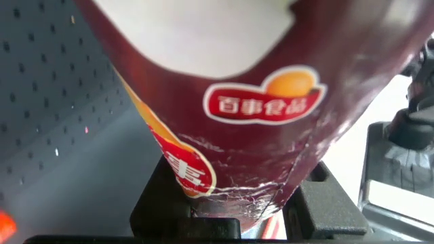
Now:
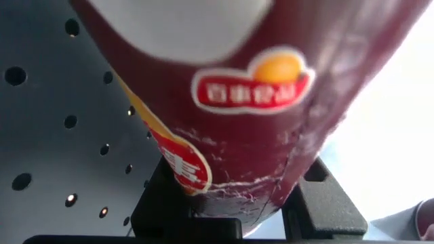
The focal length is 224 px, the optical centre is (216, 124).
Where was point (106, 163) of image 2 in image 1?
[102, 57]
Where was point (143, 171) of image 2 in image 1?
[114, 73]
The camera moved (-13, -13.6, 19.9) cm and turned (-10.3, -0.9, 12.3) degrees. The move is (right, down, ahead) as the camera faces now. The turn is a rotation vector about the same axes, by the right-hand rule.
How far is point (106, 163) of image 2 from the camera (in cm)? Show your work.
In image 1: (102, 57)
Lens distortion: small
With the camera's turn undone = (102, 57) rotated by (10.3, 0.9, -12.3) degrees = (83, 39)
Disparity in y = 39 - 163 = -124 px
Pixels from centre = 39 - 124 = -85 px
Depth = (focal length × move down - pixels from centre × move ahead) / disparity = (224 × (-13.6) - (-85) × 19.9) / (-124) = (-3046.4 - (-1691.5)) / (-124) = -1354.9 / (-124) = 10.9 cm
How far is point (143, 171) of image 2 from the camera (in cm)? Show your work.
In image 1: (114, 73)
Lens distortion: small
With the camera's turn undone = (114, 73) rotated by (10.3, 0.9, -12.3) degrees = (100, 53)
Disparity in y = 53 - 171 = -118 px
Pixels from centre = 53 - 124 = -71 px
Depth = (focal length × move down - pixels from centre × move ahead) / disparity = (224 × (-13.6) - (-71) × 19.9) / (-118) = (-3046.4 - (-1412.9)) / (-118) = -1633.5 / (-118) = 13.8 cm
